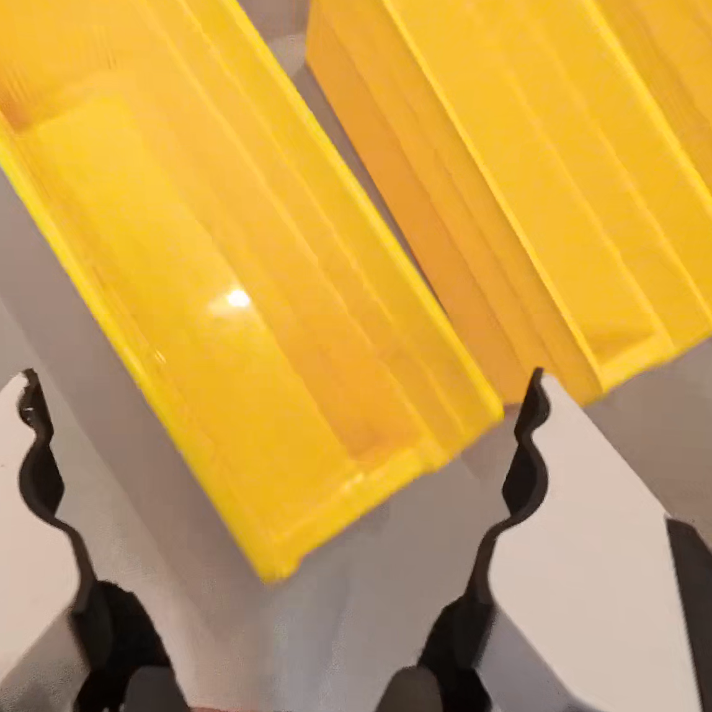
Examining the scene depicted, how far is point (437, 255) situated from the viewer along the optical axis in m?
0.316

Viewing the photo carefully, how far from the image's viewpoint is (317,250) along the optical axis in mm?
243

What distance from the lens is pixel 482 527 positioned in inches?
12.28

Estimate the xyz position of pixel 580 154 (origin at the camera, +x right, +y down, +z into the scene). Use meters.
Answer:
(0.122, -0.111, 0.320)

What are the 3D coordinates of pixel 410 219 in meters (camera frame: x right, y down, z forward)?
(0.029, -0.080, 0.324)

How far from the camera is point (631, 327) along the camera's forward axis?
331mm

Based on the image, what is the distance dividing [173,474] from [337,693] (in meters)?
0.155

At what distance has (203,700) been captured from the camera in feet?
0.793

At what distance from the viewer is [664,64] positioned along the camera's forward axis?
1.230ft

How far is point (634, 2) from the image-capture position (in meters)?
0.376

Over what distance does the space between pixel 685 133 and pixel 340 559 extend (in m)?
0.357

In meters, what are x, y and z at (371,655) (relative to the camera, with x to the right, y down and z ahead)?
(0.007, 0.174, 0.273)

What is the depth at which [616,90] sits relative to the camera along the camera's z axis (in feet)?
0.963

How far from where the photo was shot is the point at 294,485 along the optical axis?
0.886 feet
